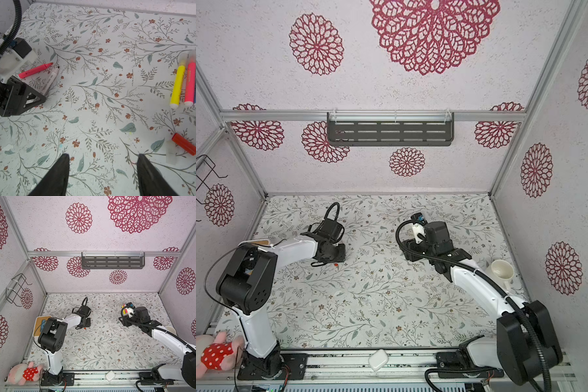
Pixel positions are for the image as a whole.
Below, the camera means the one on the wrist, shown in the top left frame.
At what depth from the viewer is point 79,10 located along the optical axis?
0.465m

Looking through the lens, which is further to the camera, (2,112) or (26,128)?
(26,128)

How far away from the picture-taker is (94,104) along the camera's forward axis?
0.292 m

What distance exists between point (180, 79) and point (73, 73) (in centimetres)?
27.4

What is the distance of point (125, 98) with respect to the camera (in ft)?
0.907

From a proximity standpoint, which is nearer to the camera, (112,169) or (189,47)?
(112,169)

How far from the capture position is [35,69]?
380 millimetres

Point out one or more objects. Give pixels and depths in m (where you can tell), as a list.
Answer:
- red pen cap (184, 144): 0.202 m
- clear pen cap (171, 152)

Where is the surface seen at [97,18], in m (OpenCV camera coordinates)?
(-0.003, -0.273, 0.419)

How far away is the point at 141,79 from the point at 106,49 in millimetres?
143

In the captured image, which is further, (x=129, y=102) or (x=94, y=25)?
(x=94, y=25)

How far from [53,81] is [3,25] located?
1.655ft

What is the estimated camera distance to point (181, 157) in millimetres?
207

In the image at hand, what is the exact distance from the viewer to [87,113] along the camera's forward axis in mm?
288

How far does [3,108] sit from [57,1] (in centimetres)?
57.4

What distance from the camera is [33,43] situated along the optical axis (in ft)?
1.506

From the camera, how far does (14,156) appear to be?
0.975ft

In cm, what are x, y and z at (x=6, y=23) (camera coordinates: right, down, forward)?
(-46.1, -35.6, 60.0)
